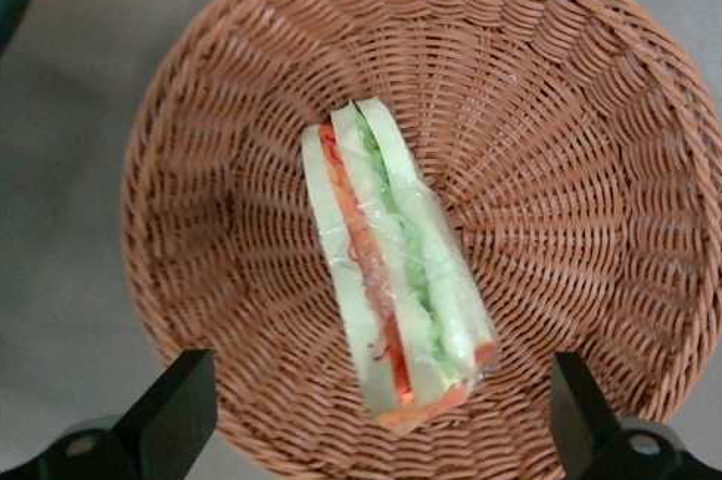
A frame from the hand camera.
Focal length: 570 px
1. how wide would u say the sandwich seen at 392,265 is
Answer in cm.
My estimate is 5 centimeters.
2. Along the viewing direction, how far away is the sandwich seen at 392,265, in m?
Close to 0.22 meters.
